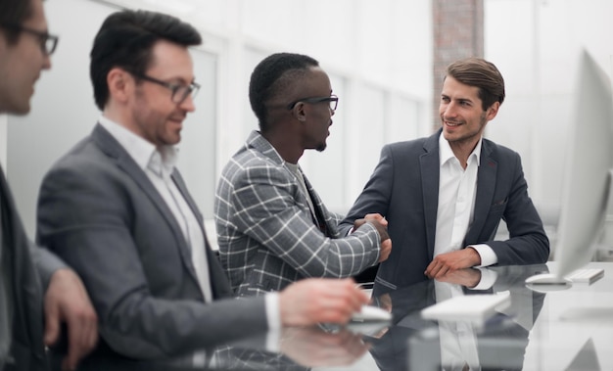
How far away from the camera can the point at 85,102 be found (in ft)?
13.0

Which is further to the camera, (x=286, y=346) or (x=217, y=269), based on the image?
(x=217, y=269)

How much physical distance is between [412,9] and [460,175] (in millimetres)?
5521

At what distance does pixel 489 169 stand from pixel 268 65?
1.05 metres

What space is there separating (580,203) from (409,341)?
1.27 ft

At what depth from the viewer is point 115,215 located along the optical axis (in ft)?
4.06

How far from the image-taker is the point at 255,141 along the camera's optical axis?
6.60ft

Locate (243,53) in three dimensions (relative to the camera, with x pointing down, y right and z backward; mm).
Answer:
(-989, -473, -5508)

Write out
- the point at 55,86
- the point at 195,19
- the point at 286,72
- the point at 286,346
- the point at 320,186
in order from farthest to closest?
the point at 320,186, the point at 195,19, the point at 55,86, the point at 286,72, the point at 286,346

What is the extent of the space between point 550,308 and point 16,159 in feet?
9.01

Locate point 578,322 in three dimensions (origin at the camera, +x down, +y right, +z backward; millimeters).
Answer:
(282, 559, -1516)

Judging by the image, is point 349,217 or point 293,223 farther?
point 349,217

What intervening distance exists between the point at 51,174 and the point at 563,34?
535 centimetres

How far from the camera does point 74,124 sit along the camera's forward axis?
389cm

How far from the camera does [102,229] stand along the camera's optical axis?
1.21 meters

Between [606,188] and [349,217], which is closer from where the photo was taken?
[606,188]

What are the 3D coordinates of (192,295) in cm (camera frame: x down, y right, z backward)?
(21, -21, -139)

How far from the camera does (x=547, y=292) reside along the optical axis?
1.90m

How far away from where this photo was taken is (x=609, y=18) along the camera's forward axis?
5.70 m

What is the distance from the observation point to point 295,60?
6.92ft

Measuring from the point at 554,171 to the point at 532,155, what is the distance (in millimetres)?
231

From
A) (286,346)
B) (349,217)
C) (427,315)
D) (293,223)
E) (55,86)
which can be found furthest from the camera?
(55,86)

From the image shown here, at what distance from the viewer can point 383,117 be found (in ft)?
26.6
